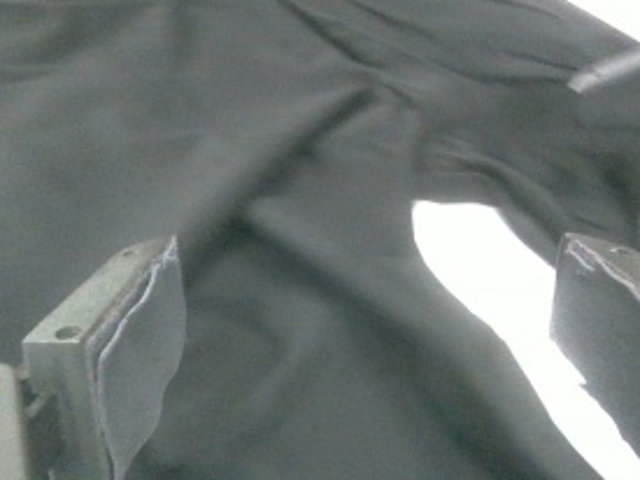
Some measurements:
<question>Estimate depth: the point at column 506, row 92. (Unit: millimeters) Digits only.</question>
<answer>284</answer>
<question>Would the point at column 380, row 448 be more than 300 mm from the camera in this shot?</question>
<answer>No.</answer>
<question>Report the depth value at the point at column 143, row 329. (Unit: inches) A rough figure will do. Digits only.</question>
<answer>3</answer>
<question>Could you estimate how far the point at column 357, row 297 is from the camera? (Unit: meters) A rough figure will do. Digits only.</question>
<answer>0.19</answer>
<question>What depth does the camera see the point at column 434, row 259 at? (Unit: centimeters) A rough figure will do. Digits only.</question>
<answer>21</answer>
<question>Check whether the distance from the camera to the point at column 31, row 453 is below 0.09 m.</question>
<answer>Yes.</answer>
